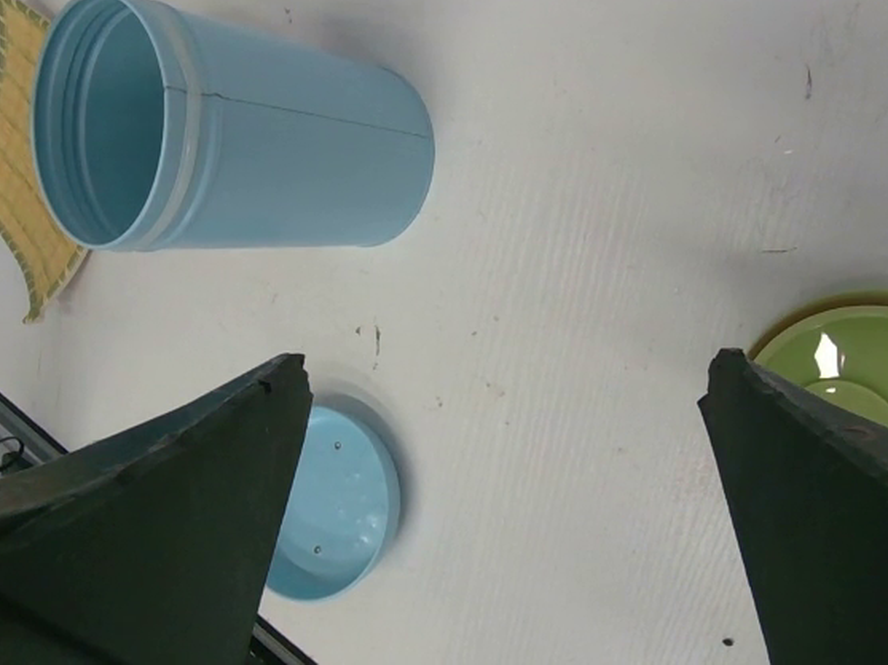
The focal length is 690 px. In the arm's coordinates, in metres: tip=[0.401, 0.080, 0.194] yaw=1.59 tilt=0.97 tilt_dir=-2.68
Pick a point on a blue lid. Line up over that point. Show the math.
Blue lid: pixel (337, 498)
Spot straight below the gripper: (725, 313)
Gap right in the picture ≈ -0.232 m
Gap up in the picture ≈ -0.122 m
Picture right, in the arm's axes = (cos(yaw), sin(yaw)) = (cos(1.59), sin(1.59)) = (-0.019, 1.000)
Picture up, in the arm's axes = (-sin(yaw), cos(yaw)) = (-1.000, -0.019)
Move = gap right × picture right + gap up × picture up = -0.232 × (-0.019, 1.000) + (-0.122) × (-1.000, -0.019) = (0.126, -0.230) m
New position = tip + move = (0.401, 0.080) + (0.126, -0.230) = (0.527, -0.150) m
Distance to move = √(0.126² + (-0.230)²) = 0.262 m
Already lined up (within 0.02 m)? 0.262 ≥ 0.02, so no
